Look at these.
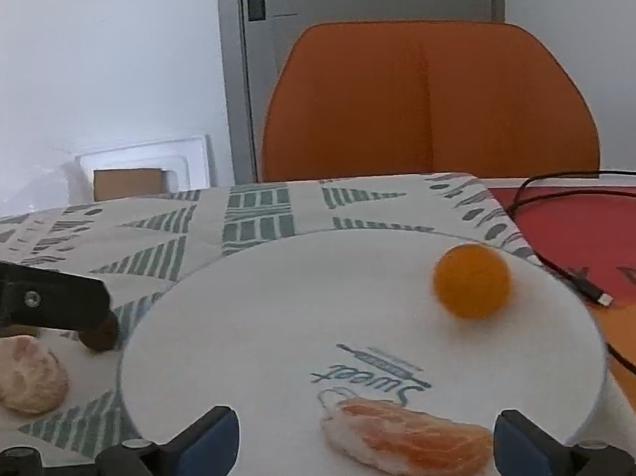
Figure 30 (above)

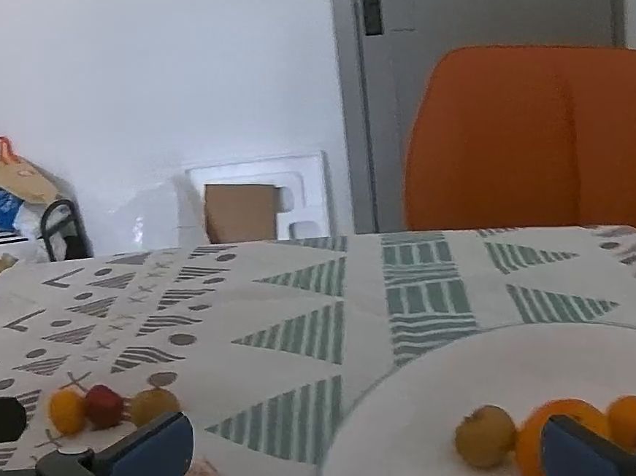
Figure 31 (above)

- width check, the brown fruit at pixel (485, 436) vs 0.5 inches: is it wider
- yep
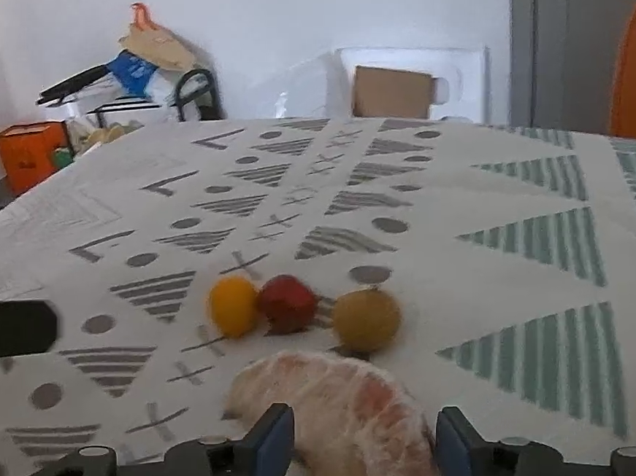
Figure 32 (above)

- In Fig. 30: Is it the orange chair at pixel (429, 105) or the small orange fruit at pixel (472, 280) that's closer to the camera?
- The small orange fruit.
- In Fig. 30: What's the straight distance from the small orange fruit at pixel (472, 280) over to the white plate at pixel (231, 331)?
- Straight line: 4.7 inches.
